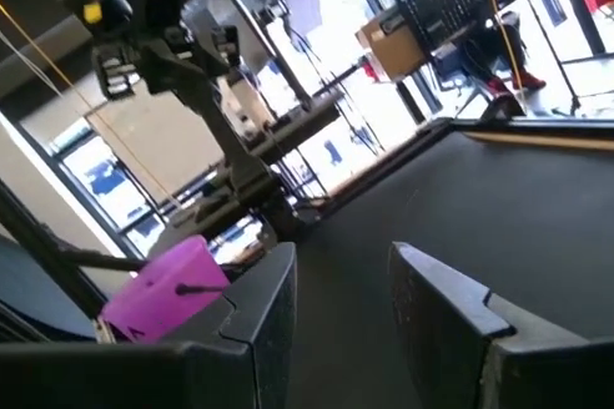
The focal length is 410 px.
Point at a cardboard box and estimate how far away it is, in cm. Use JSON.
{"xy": [386, 38], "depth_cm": 231.6}
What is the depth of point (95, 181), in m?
3.47
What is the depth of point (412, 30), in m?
2.28
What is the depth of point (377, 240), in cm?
57.2
